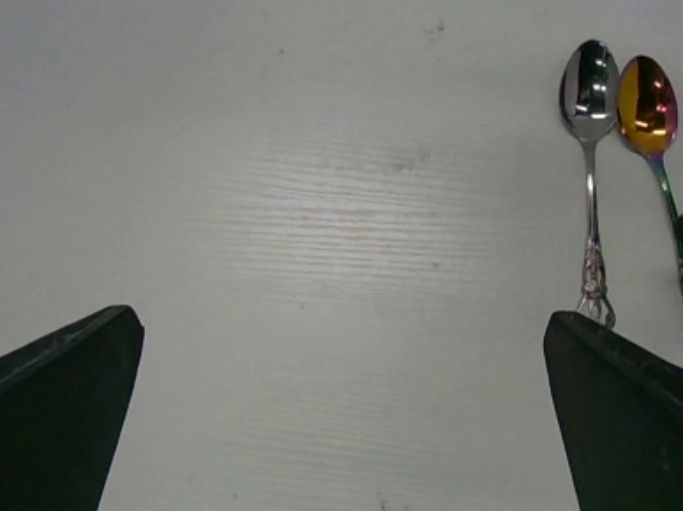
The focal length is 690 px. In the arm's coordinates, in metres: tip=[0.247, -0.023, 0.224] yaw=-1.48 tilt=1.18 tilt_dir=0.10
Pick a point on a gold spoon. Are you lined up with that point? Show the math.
Gold spoon: pixel (646, 115)
Going straight down, the gripper lands at: (370, 400)
Offset right in the image ≈ 0.149 m
Offset up in the image ≈ 0.147 m
Image right, in the arm's axes = (cos(yaw), sin(yaw)) = (cos(-1.48), sin(-1.48)) = (0.091, -0.996)
Image up, in the arm's axes = (-sin(yaw), cos(yaw)) = (0.996, 0.091)
Move = offset right × image right + offset up × image up = 0.149 × (0.091, -0.996) + 0.147 × (0.996, 0.091) = (0.160, -0.135) m
Goal = tip + move = (0.247, -0.023) + (0.160, -0.135) = (0.407, -0.158) m
Length of the move = √(0.160² + (-0.135)²) = 0.209 m
Lined up (within 0.02 m)? 0.209 ≥ 0.02, so no
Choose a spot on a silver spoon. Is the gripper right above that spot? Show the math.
Silver spoon: pixel (588, 92)
Going straight down, the gripper lands at: (370, 400)
Offset right in the image ≈ 0.118 m
Offset up in the image ≈ 0.160 m
Image right, in the arm's axes = (cos(yaw), sin(yaw)) = (cos(-1.48), sin(-1.48)) = (0.091, -0.996)
Image up, in the arm's axes = (-sin(yaw), cos(yaw)) = (0.996, 0.091)
Move = offset right × image right + offset up × image up = 0.118 × (0.091, -0.996) + 0.160 × (0.996, 0.091) = (0.170, -0.103) m
Goal = tip + move = (0.247, -0.023) + (0.170, -0.103) = (0.417, -0.126) m
Length of the move = √(0.170² + (-0.103)²) = 0.199 m
Lined up (within 0.02 m)? 0.199 ≥ 0.02, so no
